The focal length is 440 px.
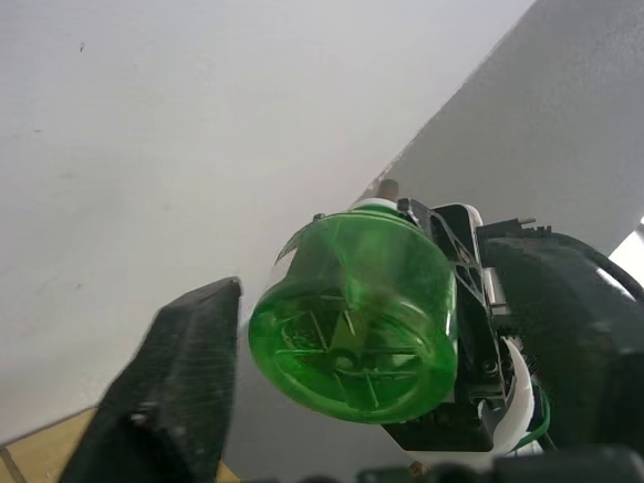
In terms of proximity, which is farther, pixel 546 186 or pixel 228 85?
pixel 546 186

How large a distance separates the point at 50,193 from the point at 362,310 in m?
0.22

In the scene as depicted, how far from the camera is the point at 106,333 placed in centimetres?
40.7

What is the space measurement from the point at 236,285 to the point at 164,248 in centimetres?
29.9

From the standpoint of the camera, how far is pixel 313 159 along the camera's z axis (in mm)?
514

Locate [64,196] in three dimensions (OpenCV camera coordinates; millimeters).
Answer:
(-144, -25, 245)

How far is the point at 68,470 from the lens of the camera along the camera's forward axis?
64 millimetres

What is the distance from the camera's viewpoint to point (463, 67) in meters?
0.63

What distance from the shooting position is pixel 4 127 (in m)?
0.19

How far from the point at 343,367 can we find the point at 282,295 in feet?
0.07

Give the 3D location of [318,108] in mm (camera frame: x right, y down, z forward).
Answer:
(-3, -130, 430)

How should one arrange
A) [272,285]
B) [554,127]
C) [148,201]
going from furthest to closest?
[554,127] → [148,201] → [272,285]

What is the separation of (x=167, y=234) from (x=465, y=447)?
29.1 cm

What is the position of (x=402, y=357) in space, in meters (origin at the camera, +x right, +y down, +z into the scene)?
(0.018, 0.026, 0.095)

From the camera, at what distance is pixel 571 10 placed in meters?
0.63

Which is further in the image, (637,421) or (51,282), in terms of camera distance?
(51,282)

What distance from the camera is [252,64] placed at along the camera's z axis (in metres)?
0.30

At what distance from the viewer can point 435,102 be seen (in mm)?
653

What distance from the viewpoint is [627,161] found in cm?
65.7

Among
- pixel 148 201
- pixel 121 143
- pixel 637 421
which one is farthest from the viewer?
pixel 148 201

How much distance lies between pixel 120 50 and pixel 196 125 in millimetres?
91

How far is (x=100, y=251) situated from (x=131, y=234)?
0.03 m

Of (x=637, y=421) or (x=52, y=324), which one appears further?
(x=52, y=324)
